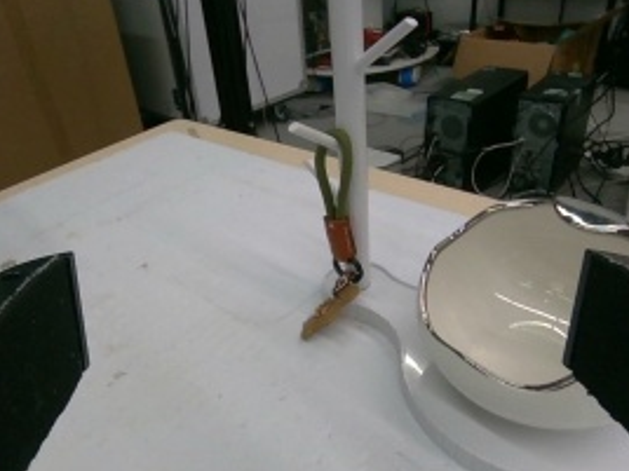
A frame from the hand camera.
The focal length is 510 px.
How far from the camera would you say pixel (411,420) is? I need it in m. No need to be exact. Digits only.
0.3
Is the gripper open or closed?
The gripper is open.
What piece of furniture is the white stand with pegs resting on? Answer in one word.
Table
Please determine how far apart the bowl at pixel (508,322) and pixel (616,66) are. I need it in m. No need to be exact. Digits only.
2.9
Need the closer of pixel (543,115) and the bowl at pixel (508,322) to the camera.
bowl at pixel (508,322)
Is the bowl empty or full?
The bowl looks empty.
